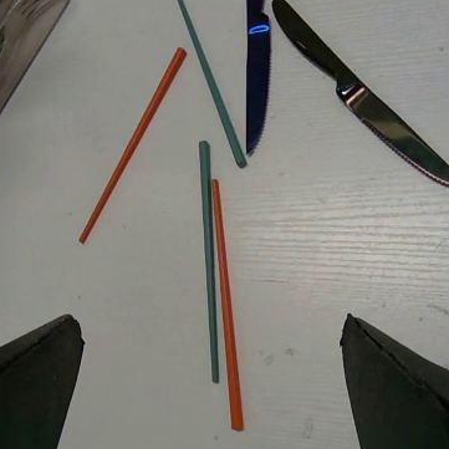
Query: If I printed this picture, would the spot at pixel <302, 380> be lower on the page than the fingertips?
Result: Yes.
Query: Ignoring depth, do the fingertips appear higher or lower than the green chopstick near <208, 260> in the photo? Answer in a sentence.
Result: In the photo, the fingertips appear lower than the green chopstick near <208, 260>.
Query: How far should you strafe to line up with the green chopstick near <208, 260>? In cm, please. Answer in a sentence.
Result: The TCP must translate sideways to align with the green chopstick near <208, 260>, by 1.3 centimeters to the left.
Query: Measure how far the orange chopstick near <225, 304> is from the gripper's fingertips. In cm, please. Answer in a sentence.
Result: The separation between the fingertips and the orange chopstick near <225, 304> measures 20.8 centimeters.
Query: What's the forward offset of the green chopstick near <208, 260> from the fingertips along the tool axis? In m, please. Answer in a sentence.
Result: The green chopstick near <208, 260> lies ahead of the gripper tips, along the gripper axis, by 0.160 meters.
